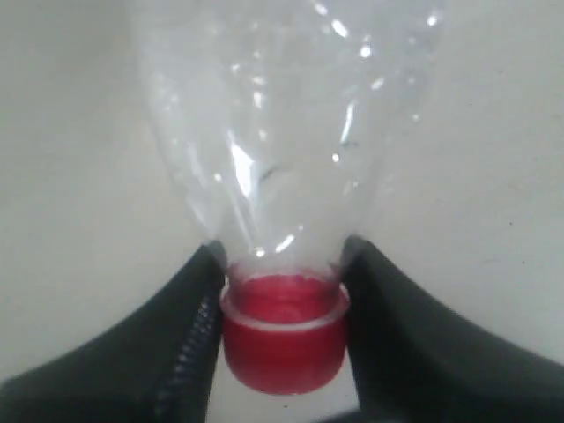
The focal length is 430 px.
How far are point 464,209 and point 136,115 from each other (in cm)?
14.7

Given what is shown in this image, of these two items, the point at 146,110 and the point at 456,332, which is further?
the point at 146,110

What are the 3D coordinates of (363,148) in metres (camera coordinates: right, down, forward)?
(0.034, -0.018, 0.176)

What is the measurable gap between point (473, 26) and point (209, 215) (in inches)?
5.13

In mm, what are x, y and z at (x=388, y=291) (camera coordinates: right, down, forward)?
(23, 21, 93)

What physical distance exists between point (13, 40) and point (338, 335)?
191 mm

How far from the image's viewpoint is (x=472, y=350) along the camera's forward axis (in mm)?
70

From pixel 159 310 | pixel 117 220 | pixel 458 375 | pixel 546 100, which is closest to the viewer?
pixel 458 375

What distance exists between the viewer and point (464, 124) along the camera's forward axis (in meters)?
0.17

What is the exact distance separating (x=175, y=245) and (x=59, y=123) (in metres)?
0.08

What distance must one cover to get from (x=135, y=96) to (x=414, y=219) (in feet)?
0.43

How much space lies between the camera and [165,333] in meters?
0.07

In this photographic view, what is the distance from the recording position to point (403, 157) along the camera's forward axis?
6.93 inches

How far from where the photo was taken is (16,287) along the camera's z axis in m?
0.26

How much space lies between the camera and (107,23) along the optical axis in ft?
0.58

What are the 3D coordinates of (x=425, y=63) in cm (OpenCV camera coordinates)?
(5.3, -4.7, 16.0)

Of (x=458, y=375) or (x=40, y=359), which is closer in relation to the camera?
(x=458, y=375)

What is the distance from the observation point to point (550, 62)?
15.3 cm

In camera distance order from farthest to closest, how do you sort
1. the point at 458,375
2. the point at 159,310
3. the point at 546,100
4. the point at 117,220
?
1. the point at 117,220
2. the point at 546,100
3. the point at 159,310
4. the point at 458,375

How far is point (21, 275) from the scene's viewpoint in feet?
0.82

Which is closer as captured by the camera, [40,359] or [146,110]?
[146,110]

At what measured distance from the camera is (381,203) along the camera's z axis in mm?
185

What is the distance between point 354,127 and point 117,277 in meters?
0.15
